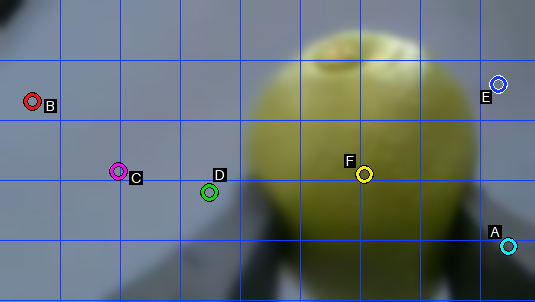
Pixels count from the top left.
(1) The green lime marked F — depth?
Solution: about 3.6 inches
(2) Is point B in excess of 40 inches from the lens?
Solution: no
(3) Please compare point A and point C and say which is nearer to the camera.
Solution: point A
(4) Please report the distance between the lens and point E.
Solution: about 14.8 inches
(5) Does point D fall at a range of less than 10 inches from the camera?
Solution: no
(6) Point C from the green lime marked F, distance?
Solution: about 12.3 inches
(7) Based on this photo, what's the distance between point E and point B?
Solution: about 13.3 inches
